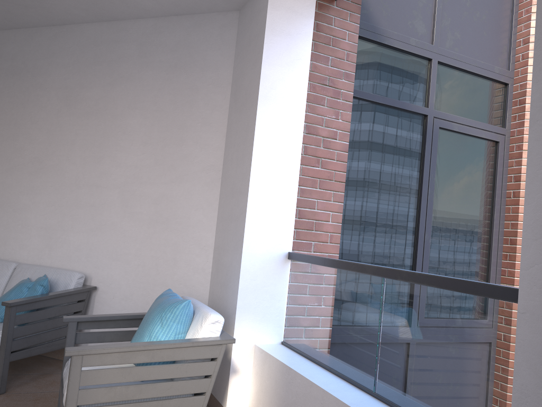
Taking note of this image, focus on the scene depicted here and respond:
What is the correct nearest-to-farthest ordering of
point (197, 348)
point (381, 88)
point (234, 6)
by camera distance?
1. point (197, 348)
2. point (234, 6)
3. point (381, 88)

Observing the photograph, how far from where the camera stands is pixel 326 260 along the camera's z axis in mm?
2664

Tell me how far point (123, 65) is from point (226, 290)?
84.6 inches

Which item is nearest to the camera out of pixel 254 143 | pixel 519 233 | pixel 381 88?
pixel 254 143

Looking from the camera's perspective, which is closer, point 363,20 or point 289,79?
point 289,79

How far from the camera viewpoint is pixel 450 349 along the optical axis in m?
1.82

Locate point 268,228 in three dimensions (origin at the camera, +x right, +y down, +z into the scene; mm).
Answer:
(-19, 160, 3051)

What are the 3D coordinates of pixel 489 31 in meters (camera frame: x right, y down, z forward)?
(2.04, -1.60, 4.37)

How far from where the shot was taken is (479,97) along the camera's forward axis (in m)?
4.30

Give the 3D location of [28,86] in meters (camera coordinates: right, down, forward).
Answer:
(-2.24, -1.08, 4.33)

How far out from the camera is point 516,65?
14.6 ft

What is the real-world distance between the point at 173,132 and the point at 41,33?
5.86 ft

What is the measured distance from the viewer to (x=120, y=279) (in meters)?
3.76

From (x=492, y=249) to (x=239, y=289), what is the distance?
2.60m

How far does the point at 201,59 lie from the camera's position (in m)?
3.71

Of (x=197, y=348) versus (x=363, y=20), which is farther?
(x=363, y=20)

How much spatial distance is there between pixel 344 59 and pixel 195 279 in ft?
6.36

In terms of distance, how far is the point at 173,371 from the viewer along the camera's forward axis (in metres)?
2.29

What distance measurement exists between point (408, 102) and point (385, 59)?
402mm

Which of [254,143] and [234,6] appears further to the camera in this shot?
[234,6]

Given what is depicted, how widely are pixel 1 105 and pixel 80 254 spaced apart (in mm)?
1718

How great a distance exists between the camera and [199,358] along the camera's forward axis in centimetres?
235

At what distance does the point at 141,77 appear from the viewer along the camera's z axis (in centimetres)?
389
